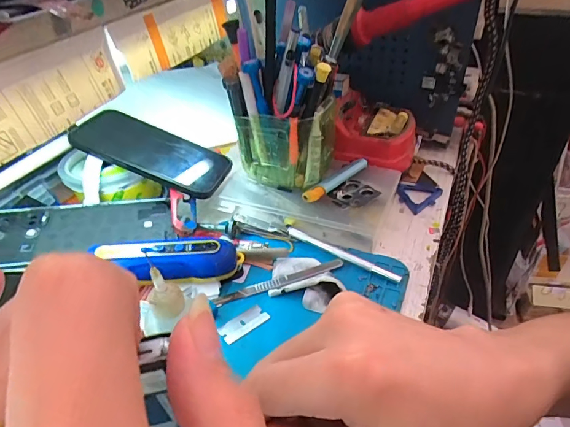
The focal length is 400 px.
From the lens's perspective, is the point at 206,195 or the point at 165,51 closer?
the point at 165,51

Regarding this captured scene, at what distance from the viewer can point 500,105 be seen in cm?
69.4

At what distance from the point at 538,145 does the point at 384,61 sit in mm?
501

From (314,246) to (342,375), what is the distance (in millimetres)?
225

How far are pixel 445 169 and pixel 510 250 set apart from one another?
609mm

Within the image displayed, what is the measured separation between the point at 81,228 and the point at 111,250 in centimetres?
6.4

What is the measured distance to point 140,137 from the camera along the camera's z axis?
42.2 cm

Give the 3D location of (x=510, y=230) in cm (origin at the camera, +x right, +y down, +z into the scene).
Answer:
(52.9, 4.0, 90.5)

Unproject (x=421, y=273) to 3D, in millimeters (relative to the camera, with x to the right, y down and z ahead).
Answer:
(122, 54, 346)

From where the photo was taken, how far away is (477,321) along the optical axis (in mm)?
940

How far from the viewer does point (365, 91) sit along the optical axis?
50.1 centimetres

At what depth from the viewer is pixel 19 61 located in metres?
0.25

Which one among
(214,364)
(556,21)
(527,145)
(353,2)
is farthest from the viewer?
(527,145)

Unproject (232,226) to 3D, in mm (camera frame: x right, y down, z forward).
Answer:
(-50, 13, 386)

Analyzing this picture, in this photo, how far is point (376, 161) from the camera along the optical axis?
0.44 m

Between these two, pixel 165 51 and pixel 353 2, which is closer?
pixel 353 2

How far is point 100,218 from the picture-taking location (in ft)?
1.23

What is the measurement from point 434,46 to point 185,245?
354 millimetres

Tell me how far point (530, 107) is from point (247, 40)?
594mm

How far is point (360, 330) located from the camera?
0.16 m

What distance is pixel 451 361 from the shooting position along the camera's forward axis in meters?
0.17

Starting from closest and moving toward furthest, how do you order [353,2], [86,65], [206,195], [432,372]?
[432,372] → [86,65] → [353,2] → [206,195]
